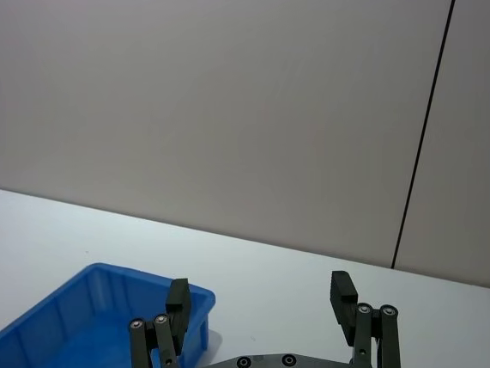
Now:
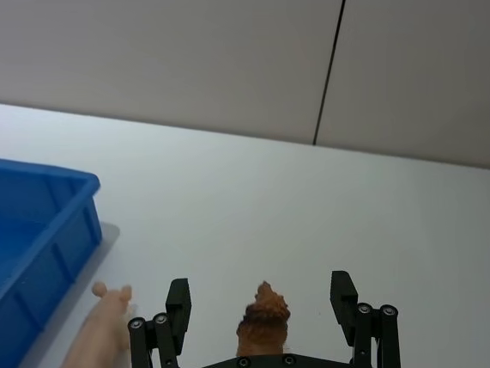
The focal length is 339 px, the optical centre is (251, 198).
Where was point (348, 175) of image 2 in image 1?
[428, 302]
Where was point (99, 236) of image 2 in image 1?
[206, 343]
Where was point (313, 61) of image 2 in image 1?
[391, 197]
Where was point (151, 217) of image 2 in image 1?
[247, 328]
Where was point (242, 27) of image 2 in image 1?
[330, 170]
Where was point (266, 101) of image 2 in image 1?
[348, 227]
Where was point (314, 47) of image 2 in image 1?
[392, 187]
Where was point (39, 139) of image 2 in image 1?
[159, 249]
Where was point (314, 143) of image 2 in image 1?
[392, 266]
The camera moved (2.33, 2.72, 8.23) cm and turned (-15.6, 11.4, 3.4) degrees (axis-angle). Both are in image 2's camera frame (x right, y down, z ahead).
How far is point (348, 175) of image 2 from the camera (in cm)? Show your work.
Same point in image 1: (428, 302)
Lens distortion: small
Corrected for the turn = (428, 302) rotated by (15.6, -11.4, -3.4) degrees = (347, 195)
Shift in y = 195 - 175 = 20 px
Pixels from centre = 195 - 198 = -3 px
Depth = (focal length * move down - pixels from centre * move ahead) / shift = (339 * 2.72 - (-3) * 8.23) / 20 = (922.08 - (-24.69)) / 20 = 946.77 / 20 = 47.3 cm
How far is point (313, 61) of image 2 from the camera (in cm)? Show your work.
Same point in image 1: (391, 197)
Lens distortion: small
Corrected for the turn = (391, 197) rotated by (15.6, -11.4, -3.4) degrees = (318, 99)
Shift in y = 99 - 61 = 38 px
Pixels from centre = 99 - 198 = -99 px
Depth = (focal length * move down - pixels from centre * move ahead) / shift = (339 * 2.72 - (-99) * 8.23) / 38 = (922.08 - (-814.77)) / 38 = 1736.85 / 38 = 45.7 cm
